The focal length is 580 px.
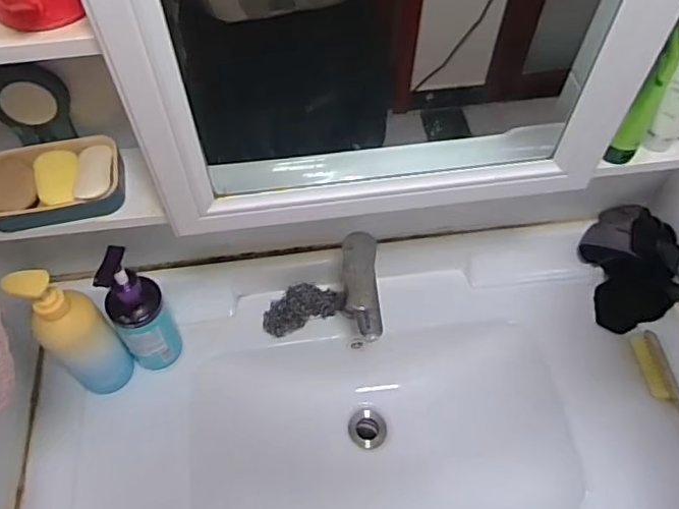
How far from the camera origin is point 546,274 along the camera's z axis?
2.928 ft

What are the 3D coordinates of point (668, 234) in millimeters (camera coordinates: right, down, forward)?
(466, -28, 848)

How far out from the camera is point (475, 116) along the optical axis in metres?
2.146

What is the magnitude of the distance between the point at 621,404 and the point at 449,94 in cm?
155.8

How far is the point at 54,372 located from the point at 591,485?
2.335ft

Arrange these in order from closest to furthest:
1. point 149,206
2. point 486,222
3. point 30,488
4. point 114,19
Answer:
1. point 114,19
2. point 149,206
3. point 30,488
4. point 486,222

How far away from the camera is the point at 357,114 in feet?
3.502

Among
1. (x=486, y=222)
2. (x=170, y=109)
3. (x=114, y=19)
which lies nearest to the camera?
(x=114, y=19)

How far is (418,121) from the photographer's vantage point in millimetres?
2151

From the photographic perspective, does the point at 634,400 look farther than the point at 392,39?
No

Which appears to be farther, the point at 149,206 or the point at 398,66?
the point at 398,66

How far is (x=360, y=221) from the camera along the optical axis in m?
0.863

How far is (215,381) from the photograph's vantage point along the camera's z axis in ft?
2.585

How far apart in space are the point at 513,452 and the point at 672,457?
0.187 meters

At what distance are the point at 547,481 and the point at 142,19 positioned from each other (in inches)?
28.47

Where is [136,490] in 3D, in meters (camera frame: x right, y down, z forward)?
(-0.254, 0.296, 0.707)

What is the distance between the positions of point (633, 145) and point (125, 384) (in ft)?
2.211

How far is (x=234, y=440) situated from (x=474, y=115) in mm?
1704

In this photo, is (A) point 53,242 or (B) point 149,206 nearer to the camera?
(B) point 149,206

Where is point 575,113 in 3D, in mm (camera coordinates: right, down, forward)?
(210, -126, 527)

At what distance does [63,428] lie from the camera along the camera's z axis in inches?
28.49

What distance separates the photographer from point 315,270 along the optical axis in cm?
86.3

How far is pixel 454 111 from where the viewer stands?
2.151 meters
